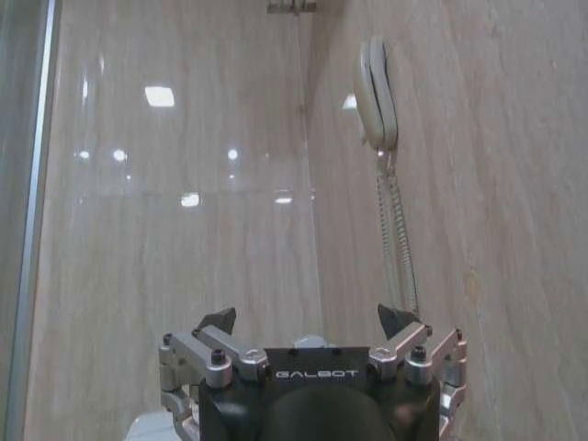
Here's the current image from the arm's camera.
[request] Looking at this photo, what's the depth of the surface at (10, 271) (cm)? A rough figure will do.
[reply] Approximately 99 cm.
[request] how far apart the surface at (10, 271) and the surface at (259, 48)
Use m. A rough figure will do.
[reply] Approximately 1.17 m.
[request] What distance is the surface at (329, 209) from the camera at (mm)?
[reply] Approximately 1100 mm.
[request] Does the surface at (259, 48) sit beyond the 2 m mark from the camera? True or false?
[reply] False.
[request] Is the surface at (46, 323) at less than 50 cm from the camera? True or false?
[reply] False.
